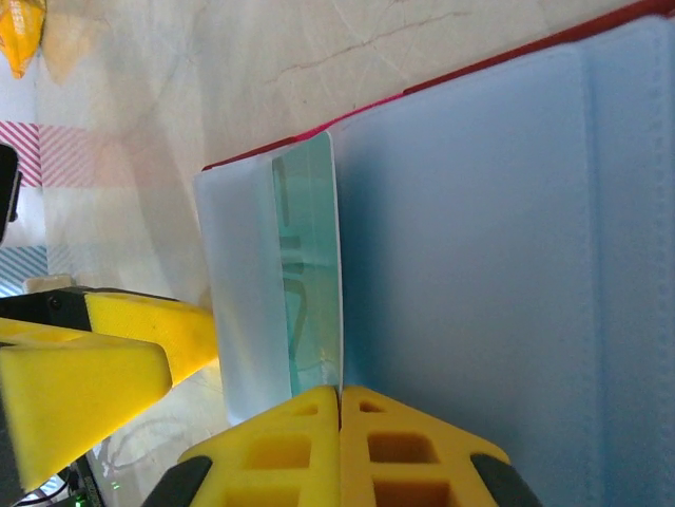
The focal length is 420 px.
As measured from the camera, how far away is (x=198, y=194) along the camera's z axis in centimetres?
15.3

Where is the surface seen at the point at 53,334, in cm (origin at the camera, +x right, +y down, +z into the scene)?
(-7.8, 2.2, 11.5)

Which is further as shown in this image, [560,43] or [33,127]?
[33,127]

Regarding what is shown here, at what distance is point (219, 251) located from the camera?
14.5 centimetres

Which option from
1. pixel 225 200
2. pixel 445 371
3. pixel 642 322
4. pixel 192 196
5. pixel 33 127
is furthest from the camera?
pixel 33 127

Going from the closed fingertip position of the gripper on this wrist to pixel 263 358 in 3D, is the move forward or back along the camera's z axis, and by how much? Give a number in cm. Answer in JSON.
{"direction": "forward", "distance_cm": 3.9}

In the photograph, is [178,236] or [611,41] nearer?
[611,41]

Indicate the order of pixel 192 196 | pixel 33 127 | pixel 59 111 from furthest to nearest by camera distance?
pixel 33 127 > pixel 59 111 > pixel 192 196

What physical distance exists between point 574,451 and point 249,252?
97 mm

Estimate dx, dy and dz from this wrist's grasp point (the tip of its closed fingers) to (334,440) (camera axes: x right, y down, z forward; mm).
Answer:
(-1, -5, -25)

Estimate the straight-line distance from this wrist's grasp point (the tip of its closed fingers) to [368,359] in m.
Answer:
0.017

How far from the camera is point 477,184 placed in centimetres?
8.0

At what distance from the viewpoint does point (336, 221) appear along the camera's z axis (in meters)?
0.099

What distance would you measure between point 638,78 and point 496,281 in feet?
0.129

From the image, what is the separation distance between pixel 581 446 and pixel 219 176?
0.121 m

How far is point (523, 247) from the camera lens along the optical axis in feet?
0.251

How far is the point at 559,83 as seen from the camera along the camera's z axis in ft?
0.230

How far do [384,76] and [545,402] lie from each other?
78 millimetres

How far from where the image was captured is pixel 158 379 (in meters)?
0.118

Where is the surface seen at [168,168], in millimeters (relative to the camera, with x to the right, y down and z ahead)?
(-82, -43, 205)

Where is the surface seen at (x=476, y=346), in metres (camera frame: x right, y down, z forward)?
(0.029, 0.019, 0.084)

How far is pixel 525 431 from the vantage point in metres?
0.079

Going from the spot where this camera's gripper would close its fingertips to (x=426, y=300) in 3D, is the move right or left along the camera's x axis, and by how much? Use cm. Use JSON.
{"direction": "right", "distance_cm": 1.9}

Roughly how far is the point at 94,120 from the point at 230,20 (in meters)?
0.214

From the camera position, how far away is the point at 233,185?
133 mm

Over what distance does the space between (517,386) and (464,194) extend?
0.039 m
